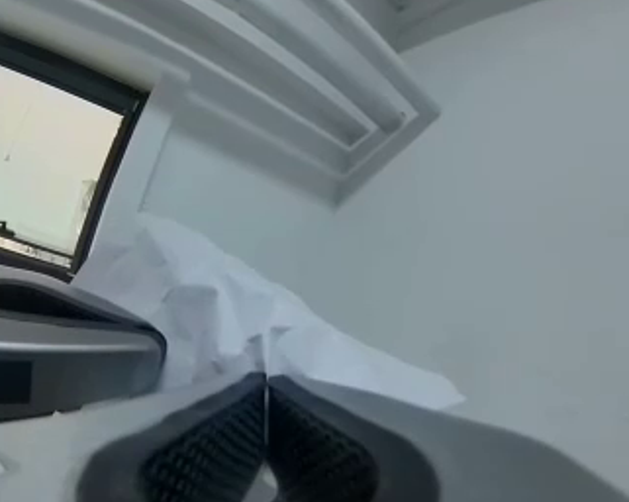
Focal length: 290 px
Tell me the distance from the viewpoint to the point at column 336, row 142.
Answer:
approximately 165.0 centimeters
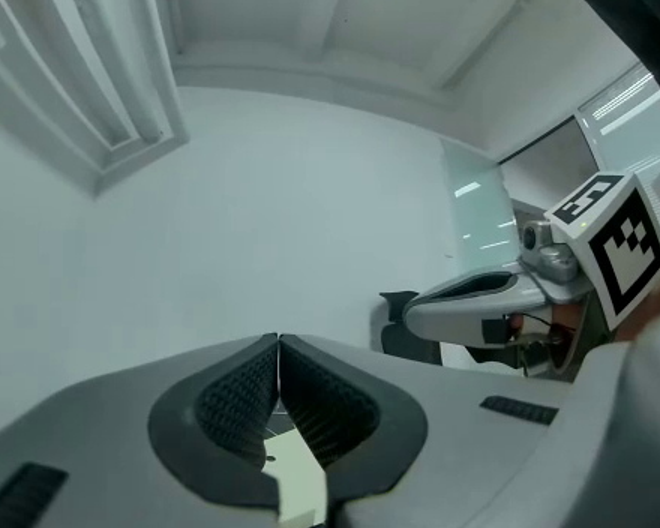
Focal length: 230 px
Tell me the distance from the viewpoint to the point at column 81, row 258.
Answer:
approximately 78.6 centimeters
